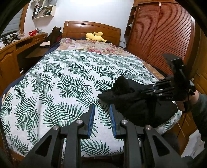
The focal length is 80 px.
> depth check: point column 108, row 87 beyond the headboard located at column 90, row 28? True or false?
False.
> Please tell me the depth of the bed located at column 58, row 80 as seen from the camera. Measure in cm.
39.6
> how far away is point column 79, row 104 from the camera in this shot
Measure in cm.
31.2
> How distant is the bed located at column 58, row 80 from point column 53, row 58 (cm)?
40.6
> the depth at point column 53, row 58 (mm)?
632
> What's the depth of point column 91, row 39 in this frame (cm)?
151.2
